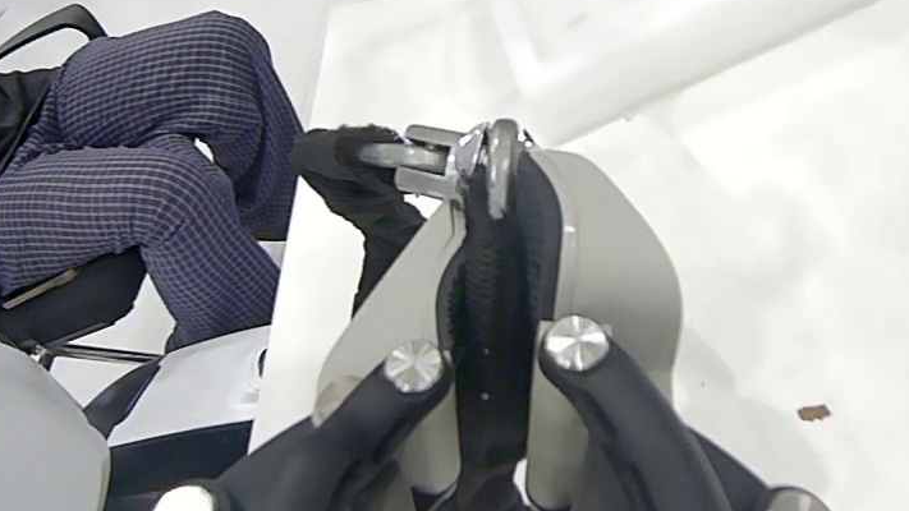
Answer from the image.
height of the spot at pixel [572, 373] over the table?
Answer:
18.2 centimeters
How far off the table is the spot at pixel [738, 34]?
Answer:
1.8 centimeters
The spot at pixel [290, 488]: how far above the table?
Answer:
20.1 centimeters
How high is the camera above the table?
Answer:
25.6 centimeters
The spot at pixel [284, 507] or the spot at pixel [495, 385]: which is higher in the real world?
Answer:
The spot at pixel [284, 507]
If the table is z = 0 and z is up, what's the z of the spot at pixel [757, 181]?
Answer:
0.0 centimeters
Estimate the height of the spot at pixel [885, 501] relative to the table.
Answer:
0.0 centimeters
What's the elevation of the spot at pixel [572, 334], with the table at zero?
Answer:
18.1 centimeters
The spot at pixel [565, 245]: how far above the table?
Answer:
17.9 centimeters
